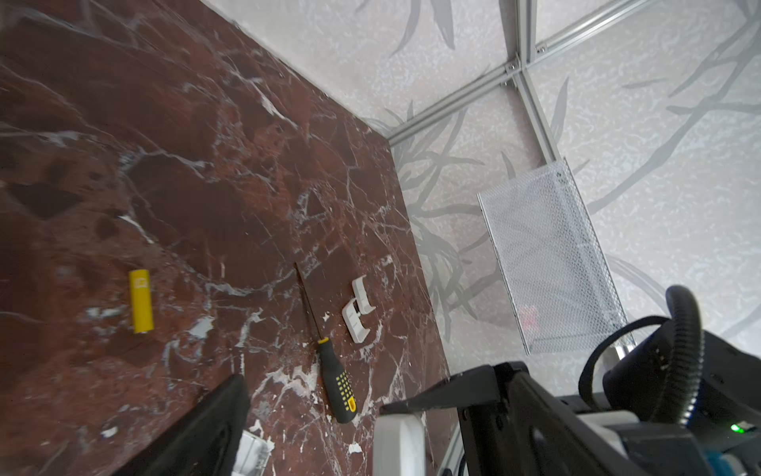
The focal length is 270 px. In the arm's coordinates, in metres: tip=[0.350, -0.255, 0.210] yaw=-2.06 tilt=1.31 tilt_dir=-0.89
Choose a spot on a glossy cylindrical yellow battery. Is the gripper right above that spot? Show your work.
Glossy cylindrical yellow battery: at (138, 276)
Where the gripper would land: (135, 420)
Gap right in the picture ≈ -0.040 m
Gap up in the picture ≈ 0.083 m
Picture right, in the arm's axes = (cos(yaw), sin(yaw)) = (cos(-2.06), sin(-2.06)) = (-0.470, -0.883)
Picture up, in the arm's axes = (-sin(yaw), cos(yaw)) = (0.883, -0.470)
Move = gap right × picture right + gap up × picture up = -0.040 × (-0.470, -0.883) + 0.083 × (0.883, -0.470) = (0.092, -0.004) m
Goal = tip + move = (0.350, -0.255) + (0.092, -0.004) = (0.442, -0.259) m
Distance to move = √(0.092² + (-0.004)²) = 0.092 m
Lined up (within 0.02 m)? 0.092 ≥ 0.02, so no
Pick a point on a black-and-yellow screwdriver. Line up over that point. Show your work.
Black-and-yellow screwdriver: at (342, 400)
Where the gripper would land: (135, 420)
Gap right in the picture ≈ 0.189 m
Gap up in the picture ≈ 0.026 m
Picture right, in the arm's axes = (cos(yaw), sin(yaw)) = (cos(-2.06), sin(-2.06)) = (-0.470, -0.883)
Picture up, in the arm's axes = (-sin(yaw), cos(yaw)) = (0.883, -0.470)
Move = gap right × picture right + gap up × picture up = 0.189 × (-0.470, -0.883) + 0.026 × (0.883, -0.470) = (-0.066, -0.179) m
Goal = tip + move = (0.350, -0.255) + (-0.066, -0.179) = (0.284, -0.434) m
Distance to move = √((-0.066)² + (-0.179)²) = 0.191 m
Already lined up (within 0.02 m)? 0.191 ≥ 0.02, so no
